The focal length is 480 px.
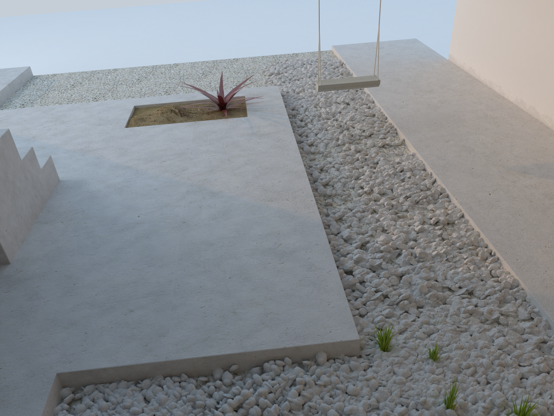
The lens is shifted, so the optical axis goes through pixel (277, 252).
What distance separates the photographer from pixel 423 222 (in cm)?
275

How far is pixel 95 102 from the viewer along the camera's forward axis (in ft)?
14.8

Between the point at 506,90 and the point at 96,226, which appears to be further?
the point at 506,90

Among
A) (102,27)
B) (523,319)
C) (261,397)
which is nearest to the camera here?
(261,397)

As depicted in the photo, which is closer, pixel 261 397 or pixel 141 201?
pixel 261 397

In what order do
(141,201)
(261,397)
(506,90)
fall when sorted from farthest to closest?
(506,90), (141,201), (261,397)

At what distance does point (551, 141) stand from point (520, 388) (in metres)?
2.34

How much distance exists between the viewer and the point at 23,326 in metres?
2.07

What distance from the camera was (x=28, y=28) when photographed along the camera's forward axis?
1206 cm

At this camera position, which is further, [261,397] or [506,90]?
[506,90]

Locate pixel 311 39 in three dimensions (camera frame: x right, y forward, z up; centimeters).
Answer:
(68, 928, 414)

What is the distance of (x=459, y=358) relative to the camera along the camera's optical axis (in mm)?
1884

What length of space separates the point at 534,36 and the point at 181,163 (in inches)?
112

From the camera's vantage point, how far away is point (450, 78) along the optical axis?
15.3ft

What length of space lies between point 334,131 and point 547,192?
5.36ft

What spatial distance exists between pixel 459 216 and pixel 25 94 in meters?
4.82

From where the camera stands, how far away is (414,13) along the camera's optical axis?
1077 cm

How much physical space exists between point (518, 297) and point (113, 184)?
2456mm

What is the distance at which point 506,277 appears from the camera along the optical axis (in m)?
2.28

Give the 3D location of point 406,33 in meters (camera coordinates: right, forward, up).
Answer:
(2.50, 9.26, 4.26)

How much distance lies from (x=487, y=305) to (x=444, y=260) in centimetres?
34

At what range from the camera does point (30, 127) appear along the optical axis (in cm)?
409

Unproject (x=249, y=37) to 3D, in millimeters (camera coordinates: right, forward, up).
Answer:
(-560, 9790, 4424)
